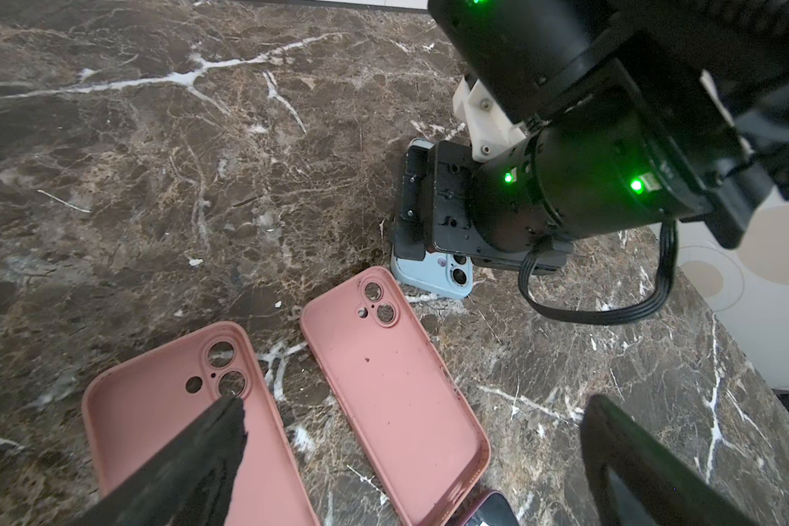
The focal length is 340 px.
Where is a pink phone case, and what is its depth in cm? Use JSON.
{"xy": [417, 427], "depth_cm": 22.7}
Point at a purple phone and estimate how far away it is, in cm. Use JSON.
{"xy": [491, 503], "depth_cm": 21.6}
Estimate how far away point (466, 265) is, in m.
0.297
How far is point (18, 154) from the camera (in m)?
0.201
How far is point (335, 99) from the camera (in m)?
0.338
